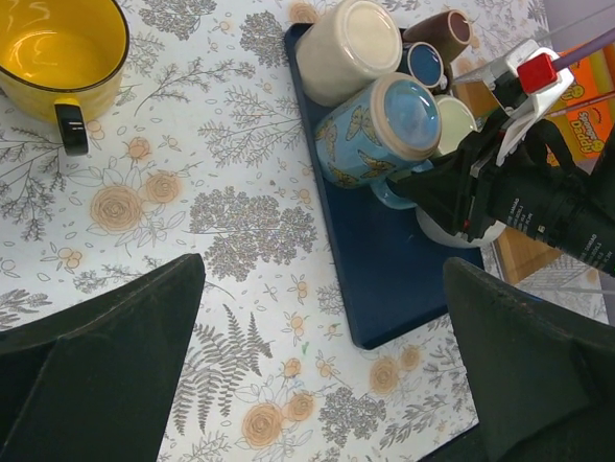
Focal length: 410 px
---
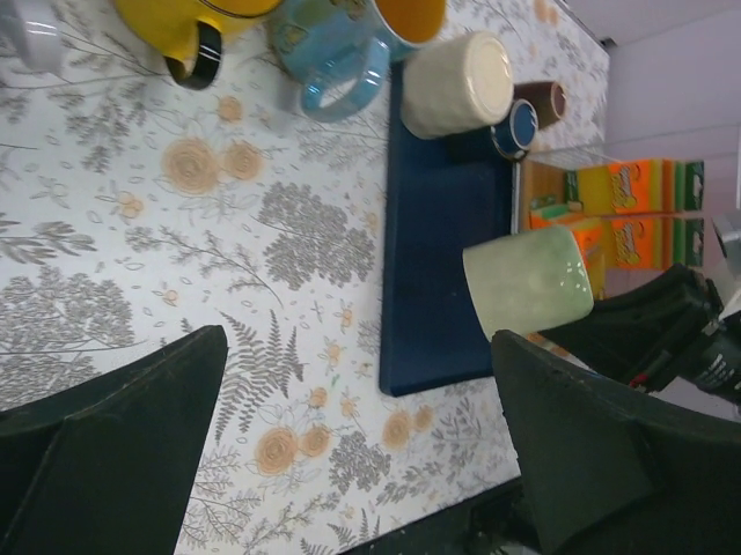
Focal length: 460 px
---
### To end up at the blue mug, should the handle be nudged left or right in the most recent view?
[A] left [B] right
B

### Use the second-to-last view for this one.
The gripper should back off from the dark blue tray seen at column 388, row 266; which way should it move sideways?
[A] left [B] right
A

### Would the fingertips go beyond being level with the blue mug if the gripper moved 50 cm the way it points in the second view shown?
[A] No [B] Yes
B

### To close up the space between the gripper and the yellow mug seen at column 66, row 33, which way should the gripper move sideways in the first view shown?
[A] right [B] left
B

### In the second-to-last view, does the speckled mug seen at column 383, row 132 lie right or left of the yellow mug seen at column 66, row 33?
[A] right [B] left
A

